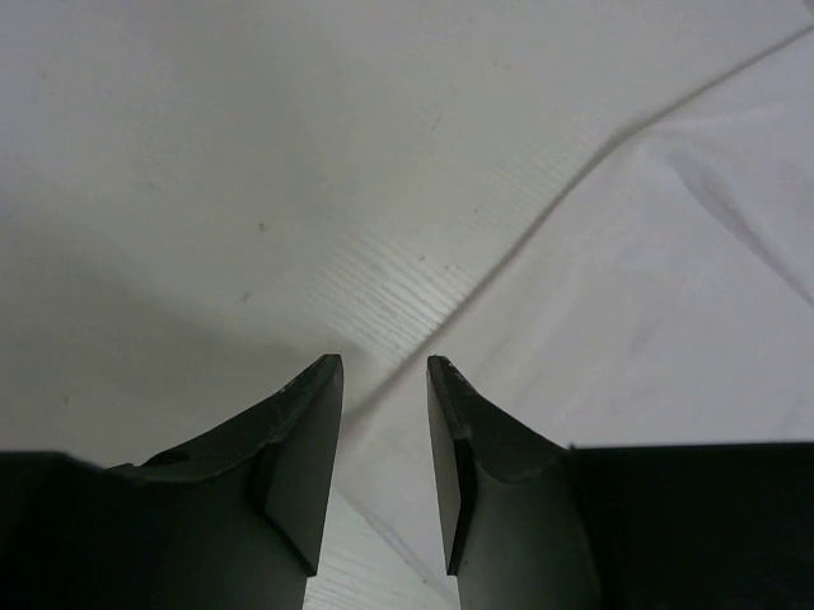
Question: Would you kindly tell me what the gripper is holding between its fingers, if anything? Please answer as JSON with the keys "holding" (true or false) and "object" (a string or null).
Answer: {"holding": false, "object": null}

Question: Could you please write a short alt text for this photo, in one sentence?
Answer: A dark two-fingered gripper hovers over a pale surface with a white cloth lying on it.

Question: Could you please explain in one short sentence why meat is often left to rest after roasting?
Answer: Resting lets the juices settle back through the meat, so less is lost when it is carved.

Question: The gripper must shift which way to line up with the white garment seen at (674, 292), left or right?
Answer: right

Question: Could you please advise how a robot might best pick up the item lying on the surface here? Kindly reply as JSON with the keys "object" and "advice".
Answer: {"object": "white cloth", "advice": "Pinch a raised fold or an edge gently between the fingers, then lift slowly so the fabric doesn't snag or slip."}

